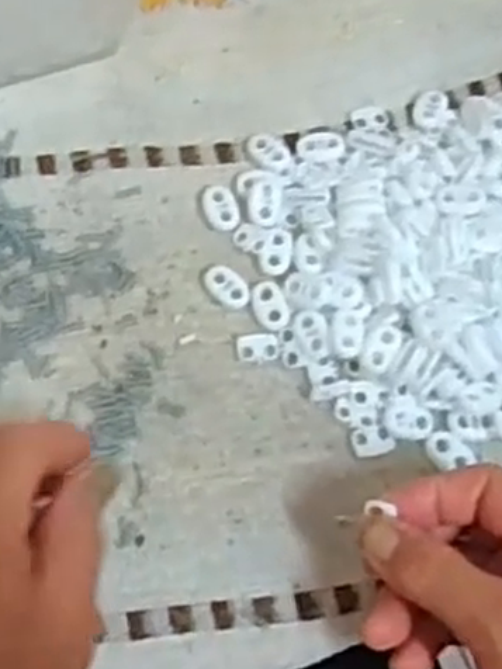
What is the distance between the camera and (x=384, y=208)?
0.456 meters

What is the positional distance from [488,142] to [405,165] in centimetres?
4.8

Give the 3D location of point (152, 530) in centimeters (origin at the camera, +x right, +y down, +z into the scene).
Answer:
(-4.1, 7.9, 42.4)

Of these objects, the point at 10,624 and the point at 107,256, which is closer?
the point at 10,624

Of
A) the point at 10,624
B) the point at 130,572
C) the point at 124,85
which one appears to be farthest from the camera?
the point at 124,85

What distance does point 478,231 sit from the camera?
1.498 feet

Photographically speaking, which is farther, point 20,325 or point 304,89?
point 304,89

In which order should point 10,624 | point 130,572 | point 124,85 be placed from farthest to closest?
point 124,85, point 130,572, point 10,624

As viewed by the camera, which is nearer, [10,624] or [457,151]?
[10,624]

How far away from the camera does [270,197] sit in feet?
1.511

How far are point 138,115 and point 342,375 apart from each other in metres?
0.155

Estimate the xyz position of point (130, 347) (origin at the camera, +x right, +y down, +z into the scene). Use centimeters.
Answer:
(-5.4, 0.5, 44.1)

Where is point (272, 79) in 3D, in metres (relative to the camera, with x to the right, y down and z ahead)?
(0.011, -0.126, 0.482)

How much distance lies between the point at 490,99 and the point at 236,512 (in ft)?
0.774

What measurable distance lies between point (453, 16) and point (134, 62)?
0.164m

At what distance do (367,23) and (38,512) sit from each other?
299 mm

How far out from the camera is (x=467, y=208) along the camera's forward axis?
1.510 ft

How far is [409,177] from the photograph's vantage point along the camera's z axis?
464mm

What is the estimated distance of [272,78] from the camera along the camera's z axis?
18.99 inches

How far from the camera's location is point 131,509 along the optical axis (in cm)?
42.5

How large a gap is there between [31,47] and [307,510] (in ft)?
0.783

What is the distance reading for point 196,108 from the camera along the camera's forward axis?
47.6cm

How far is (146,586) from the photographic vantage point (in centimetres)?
41.8
